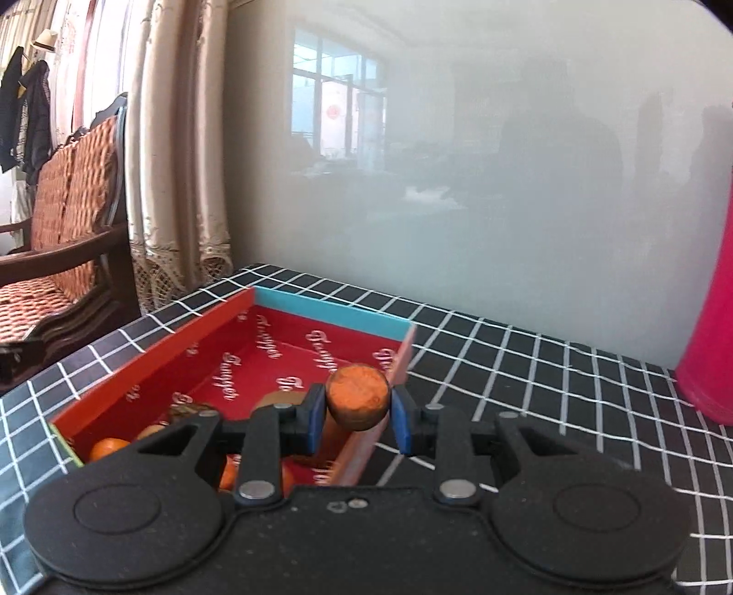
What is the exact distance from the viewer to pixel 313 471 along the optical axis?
0.681 ft

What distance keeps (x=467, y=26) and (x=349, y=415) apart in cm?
47.3

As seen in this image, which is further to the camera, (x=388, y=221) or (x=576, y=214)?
(x=388, y=221)

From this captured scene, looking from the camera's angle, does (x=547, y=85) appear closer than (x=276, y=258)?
Yes

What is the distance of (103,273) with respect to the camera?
61.8cm

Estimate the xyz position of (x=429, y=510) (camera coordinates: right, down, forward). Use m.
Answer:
(0.012, 0.035, 0.051)

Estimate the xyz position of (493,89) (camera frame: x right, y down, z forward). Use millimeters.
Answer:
(167, -276, 337)

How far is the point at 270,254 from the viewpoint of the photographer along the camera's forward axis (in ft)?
2.003

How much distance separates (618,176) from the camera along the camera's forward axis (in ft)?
0.977

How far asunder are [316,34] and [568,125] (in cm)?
39.9

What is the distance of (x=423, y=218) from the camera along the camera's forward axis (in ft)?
1.476

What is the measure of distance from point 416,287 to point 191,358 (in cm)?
32.8

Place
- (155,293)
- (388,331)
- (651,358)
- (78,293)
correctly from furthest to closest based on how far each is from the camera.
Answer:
(78,293) → (155,293) → (651,358) → (388,331)

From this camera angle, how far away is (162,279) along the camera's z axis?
55.7cm

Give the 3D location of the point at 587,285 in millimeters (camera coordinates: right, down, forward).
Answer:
(291, -32, 364)

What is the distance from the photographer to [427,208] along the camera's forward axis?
1.449 feet

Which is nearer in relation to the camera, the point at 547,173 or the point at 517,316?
the point at 547,173

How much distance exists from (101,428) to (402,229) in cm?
42.8

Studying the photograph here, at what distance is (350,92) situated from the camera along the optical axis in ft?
1.404

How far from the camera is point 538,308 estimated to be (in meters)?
0.409

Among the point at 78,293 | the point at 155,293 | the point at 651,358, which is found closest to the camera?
the point at 651,358

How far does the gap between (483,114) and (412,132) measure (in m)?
0.100

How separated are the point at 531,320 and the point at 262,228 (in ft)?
1.562
